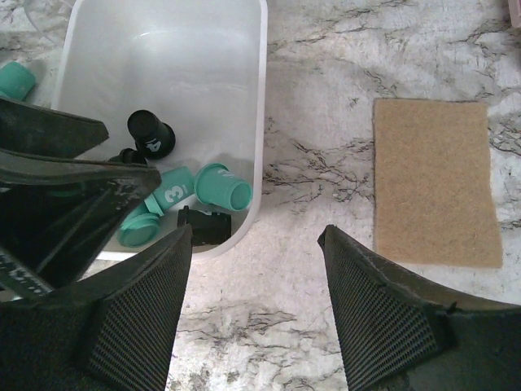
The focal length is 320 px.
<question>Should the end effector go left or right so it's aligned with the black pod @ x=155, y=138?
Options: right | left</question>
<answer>left</answer>
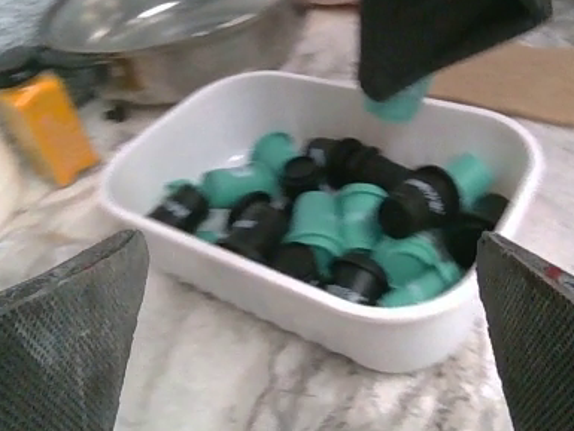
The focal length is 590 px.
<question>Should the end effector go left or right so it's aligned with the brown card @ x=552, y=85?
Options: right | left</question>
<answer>right</answer>
